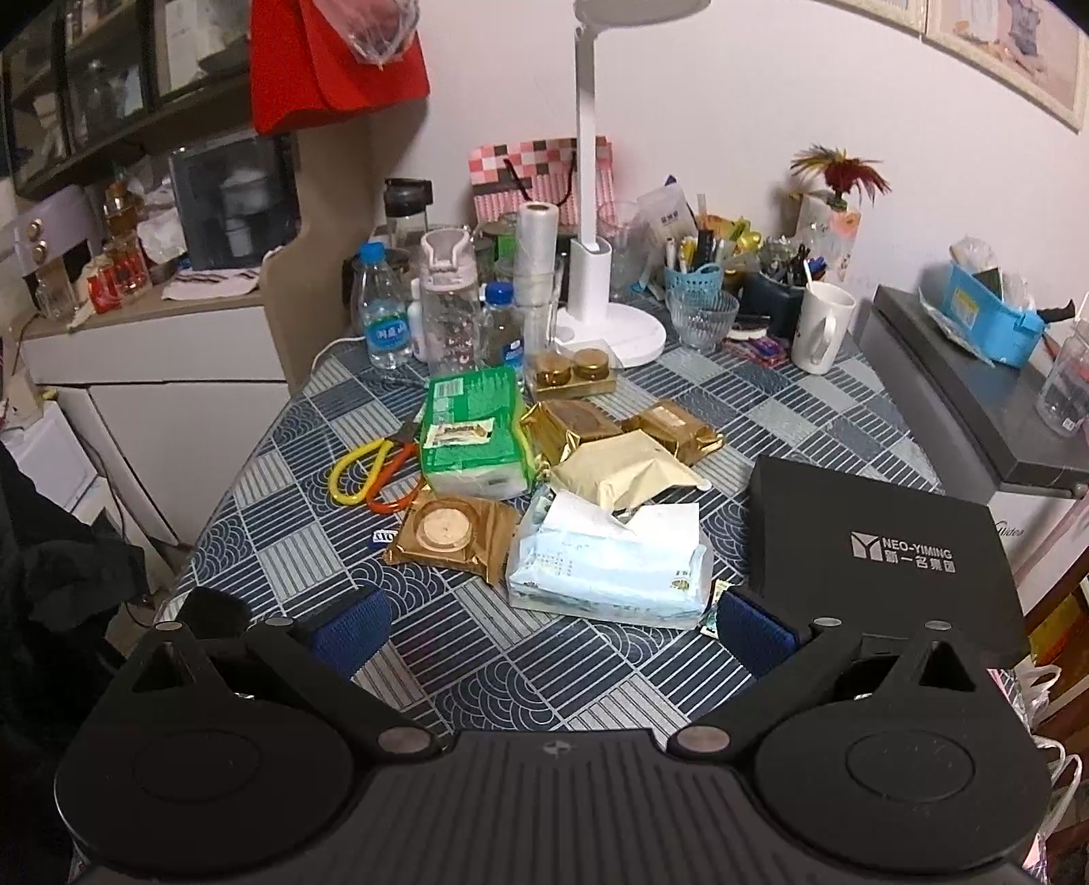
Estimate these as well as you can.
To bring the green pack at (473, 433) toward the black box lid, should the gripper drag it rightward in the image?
yes

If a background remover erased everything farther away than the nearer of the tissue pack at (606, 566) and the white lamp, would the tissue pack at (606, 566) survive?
yes

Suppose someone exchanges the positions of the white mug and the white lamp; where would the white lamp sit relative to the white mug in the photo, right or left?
right

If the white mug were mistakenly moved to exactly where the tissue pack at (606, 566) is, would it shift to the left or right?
left

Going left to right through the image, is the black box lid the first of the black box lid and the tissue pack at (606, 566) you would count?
no

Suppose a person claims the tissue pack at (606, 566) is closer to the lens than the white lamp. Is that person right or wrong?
right

